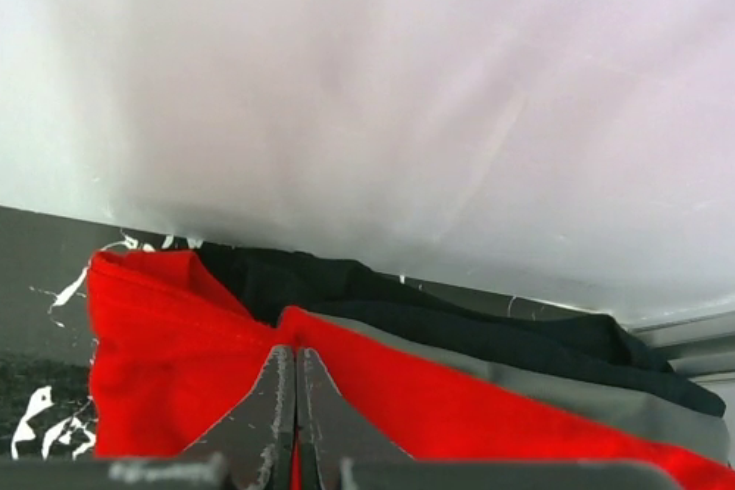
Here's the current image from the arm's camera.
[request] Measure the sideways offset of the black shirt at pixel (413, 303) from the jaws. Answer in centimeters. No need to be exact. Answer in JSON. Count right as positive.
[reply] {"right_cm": 5}
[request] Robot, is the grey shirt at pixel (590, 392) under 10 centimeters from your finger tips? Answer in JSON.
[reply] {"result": false}
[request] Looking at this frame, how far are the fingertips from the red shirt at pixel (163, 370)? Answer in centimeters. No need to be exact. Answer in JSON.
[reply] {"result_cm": 5}
